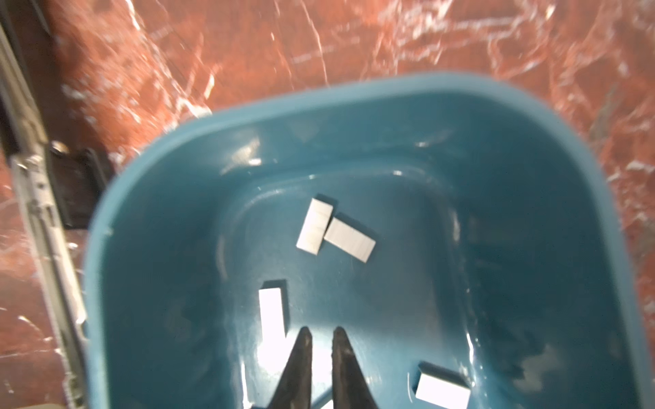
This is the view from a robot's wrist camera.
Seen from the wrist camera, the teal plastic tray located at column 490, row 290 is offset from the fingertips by 8.7 centimeters to the right.
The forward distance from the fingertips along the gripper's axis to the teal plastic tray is 2.3 centimeters.
